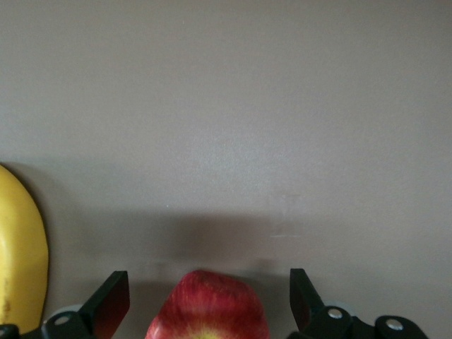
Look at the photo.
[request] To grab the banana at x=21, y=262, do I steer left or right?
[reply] Left.
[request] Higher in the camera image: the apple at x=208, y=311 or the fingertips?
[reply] The fingertips.
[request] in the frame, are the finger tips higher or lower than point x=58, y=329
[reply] Higher.
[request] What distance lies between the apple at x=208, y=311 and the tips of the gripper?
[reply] Approximately 2.5cm.
